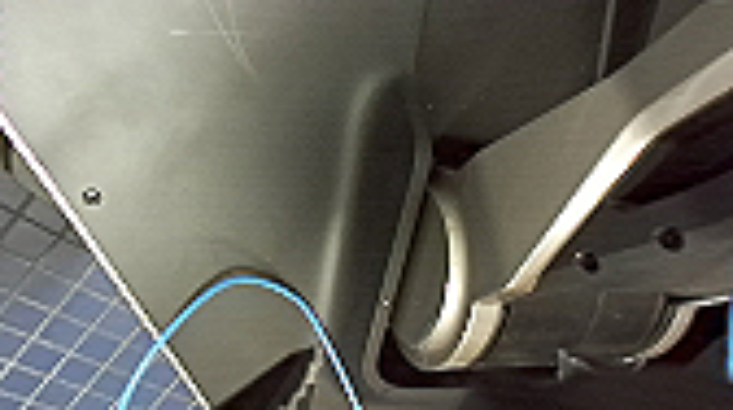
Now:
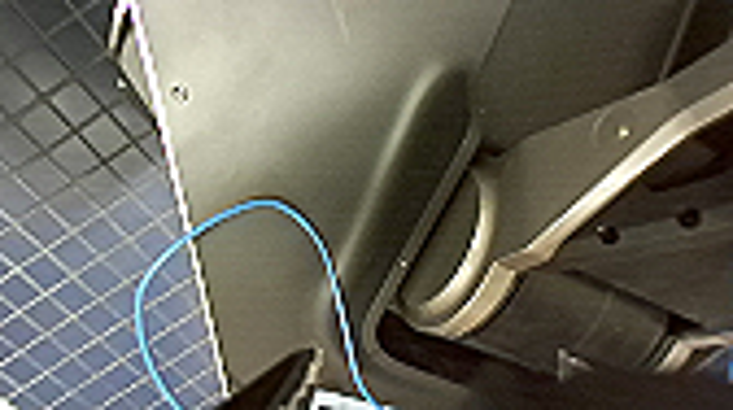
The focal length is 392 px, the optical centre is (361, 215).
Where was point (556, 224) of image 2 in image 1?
[529, 260]
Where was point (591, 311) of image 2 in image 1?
[587, 310]
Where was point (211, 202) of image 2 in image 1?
[169, 300]
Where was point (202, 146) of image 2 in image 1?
[137, 243]
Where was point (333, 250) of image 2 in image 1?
[311, 300]
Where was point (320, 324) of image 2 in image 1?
[320, 373]
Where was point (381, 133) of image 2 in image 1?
[326, 168]
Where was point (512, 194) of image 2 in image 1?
[478, 220]
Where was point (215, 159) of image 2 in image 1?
[156, 251]
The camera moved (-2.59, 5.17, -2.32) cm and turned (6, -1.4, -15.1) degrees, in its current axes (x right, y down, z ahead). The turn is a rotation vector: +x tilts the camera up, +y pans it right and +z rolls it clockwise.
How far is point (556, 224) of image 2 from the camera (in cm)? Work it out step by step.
In image 1: (529, 260)
Lens distortion: small
Corrected for the turn = (529, 260) rotated by (-6, 1.4, 15.1) degrees = (521, 348)
Disparity in y = 348 − 224 = 124 px
Pixels from centre = 348 − 215 = 133 px
Depth = (focal length × move down − pixels from centre × move ahead) / disparity = (392 × 5.17 − 133 × (-2.32)) / 124 = (2026.64 − (-308.56)) / 124 = 2335.2 / 124 = 18.8 cm
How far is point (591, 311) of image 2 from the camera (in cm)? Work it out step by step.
In image 1: (587, 310)
Lens distortion: small
Corrected for the turn = (587, 310) rotated by (-6, 1.4, 15.1) degrees = (569, 417)
Disparity in y = 417 − 311 = 106 px
Pixels from centre = 417 − 215 = 202 px
Depth = (focal length × move down − pixels from centre × move ahead) / disparity = (392 × 5.17 − 202 × (-2.32)) / 106 = (2026.64 − (-468.64)) / 106 = 2495.28 / 106 = 23.5 cm
